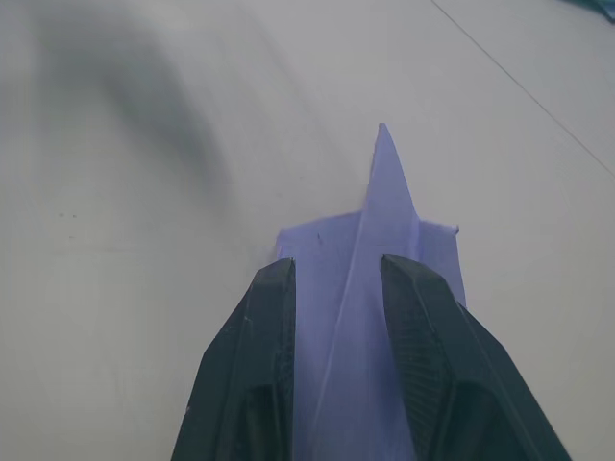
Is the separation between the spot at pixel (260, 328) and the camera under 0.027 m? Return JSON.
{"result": false}
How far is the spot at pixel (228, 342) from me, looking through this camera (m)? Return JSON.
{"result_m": 0.066}
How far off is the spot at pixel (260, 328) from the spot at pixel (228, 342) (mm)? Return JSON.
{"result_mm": 6}
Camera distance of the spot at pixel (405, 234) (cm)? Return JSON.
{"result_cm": 14.8}
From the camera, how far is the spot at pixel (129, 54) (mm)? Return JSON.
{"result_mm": 195}
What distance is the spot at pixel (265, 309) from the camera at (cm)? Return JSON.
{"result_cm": 7.1}
